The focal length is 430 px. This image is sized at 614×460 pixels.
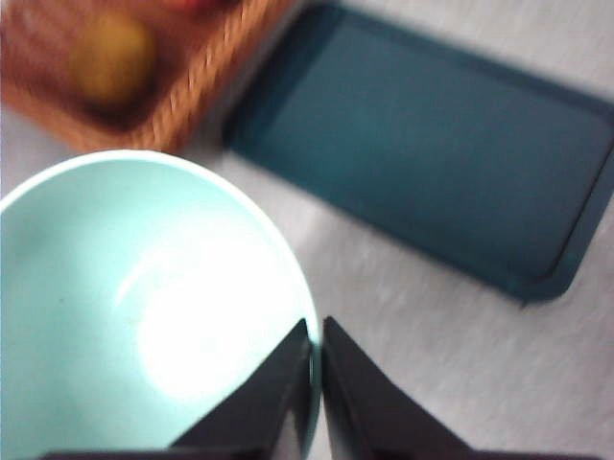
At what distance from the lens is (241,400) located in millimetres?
80

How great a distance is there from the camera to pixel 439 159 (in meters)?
0.310

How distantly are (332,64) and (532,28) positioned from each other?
0.156m

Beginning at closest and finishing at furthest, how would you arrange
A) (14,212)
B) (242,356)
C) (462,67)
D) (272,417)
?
(272,417) < (14,212) < (242,356) < (462,67)

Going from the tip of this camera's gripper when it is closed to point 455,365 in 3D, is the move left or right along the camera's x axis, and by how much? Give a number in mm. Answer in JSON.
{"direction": "right", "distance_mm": 87}

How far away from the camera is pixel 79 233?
0.509 feet

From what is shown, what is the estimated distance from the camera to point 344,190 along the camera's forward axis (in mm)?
312

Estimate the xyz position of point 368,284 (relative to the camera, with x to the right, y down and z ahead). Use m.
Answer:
(0.037, 0.038, 0.294)

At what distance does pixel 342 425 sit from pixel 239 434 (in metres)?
0.026

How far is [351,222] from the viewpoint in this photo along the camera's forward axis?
1.011 ft

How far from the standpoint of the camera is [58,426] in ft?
0.493

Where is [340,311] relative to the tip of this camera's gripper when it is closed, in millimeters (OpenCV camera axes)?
(16, 26, 168)

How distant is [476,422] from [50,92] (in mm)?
407

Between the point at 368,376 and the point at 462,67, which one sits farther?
the point at 462,67

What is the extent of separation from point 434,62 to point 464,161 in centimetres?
8.6

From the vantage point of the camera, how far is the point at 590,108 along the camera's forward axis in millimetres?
305

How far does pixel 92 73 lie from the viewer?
1.037ft

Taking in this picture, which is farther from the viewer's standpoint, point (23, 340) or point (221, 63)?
point (221, 63)

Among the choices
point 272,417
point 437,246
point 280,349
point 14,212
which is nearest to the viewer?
point 272,417

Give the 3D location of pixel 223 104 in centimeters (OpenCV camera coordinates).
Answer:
(-7.5, -10.1, 35.3)

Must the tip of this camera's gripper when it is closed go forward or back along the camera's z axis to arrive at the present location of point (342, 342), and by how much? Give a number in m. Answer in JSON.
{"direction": "back", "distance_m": 0.020}

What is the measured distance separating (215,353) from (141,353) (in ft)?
0.097

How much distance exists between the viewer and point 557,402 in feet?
0.845

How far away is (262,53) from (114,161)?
26.5 cm

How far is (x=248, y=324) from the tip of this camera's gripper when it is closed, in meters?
0.048

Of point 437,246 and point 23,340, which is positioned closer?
point 23,340

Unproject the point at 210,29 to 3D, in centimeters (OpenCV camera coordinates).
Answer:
(-8.8, -16.8, 36.6)
